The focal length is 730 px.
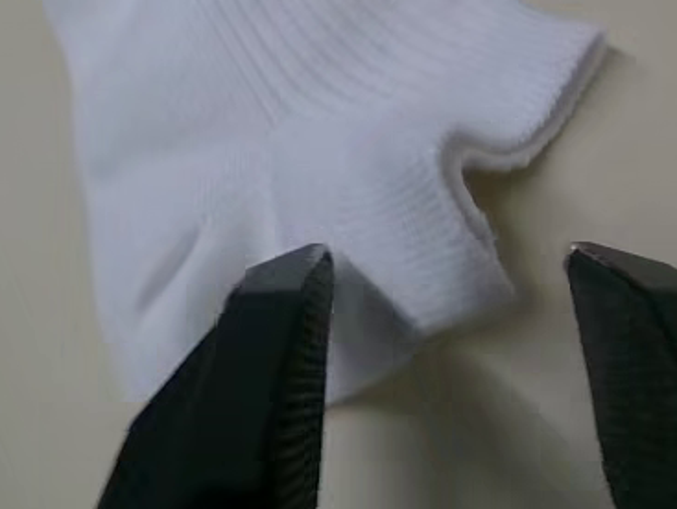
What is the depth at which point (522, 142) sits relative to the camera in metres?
0.107

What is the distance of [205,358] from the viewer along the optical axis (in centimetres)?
7.1

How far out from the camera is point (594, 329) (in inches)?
3.47

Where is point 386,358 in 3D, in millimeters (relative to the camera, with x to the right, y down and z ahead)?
(7, 15, 106)

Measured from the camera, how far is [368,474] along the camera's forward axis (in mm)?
105

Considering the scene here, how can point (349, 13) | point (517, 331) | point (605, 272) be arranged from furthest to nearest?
1. point (349, 13)
2. point (517, 331)
3. point (605, 272)

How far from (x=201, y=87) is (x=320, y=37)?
0.026 m

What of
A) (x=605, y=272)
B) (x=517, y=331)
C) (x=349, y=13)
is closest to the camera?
(x=605, y=272)

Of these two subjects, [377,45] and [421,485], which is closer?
[421,485]

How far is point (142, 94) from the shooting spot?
14.7 cm

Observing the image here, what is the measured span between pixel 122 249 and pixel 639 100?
94mm

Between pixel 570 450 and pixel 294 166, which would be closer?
pixel 570 450

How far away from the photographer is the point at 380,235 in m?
0.104

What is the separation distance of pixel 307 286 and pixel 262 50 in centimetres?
7.2

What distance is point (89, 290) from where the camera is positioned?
14.4cm

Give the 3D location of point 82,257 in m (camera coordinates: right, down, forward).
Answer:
(-0.051, 0.000, 0.148)

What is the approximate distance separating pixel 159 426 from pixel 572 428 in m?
0.056

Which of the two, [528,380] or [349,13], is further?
[349,13]

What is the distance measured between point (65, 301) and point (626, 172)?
0.348ft

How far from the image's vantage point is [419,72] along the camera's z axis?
11.8cm

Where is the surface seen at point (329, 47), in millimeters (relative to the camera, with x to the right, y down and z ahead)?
(-2, -38, 130)

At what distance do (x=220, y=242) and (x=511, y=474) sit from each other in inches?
2.31

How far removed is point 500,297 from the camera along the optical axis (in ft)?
0.332
